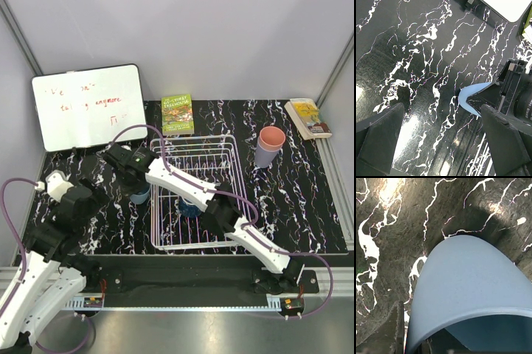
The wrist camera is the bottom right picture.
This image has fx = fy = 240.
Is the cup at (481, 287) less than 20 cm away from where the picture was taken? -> yes
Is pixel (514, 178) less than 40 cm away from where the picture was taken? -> yes
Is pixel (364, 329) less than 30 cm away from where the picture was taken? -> yes
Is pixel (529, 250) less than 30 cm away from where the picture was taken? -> yes
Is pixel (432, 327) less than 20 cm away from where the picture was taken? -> yes
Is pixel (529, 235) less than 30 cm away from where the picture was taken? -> yes
